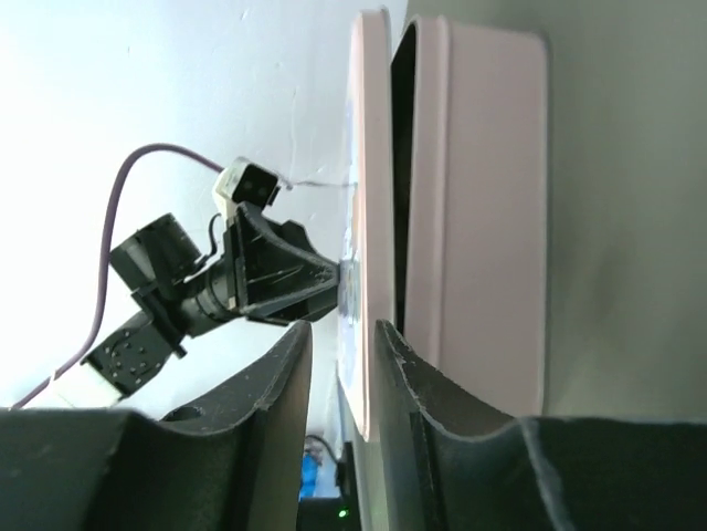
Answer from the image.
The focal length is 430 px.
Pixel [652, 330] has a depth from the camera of 4.6 in.
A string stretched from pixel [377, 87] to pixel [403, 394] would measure 4.3 in.
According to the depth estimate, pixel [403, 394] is 3.4 in from the camera.
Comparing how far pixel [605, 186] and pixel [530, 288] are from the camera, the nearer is pixel [605, 186].
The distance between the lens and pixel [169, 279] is 15.9 in.
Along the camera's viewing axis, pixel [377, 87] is 6.0 in out.
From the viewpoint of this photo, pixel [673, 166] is 4.5 in away.
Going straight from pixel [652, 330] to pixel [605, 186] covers 1.9 in.
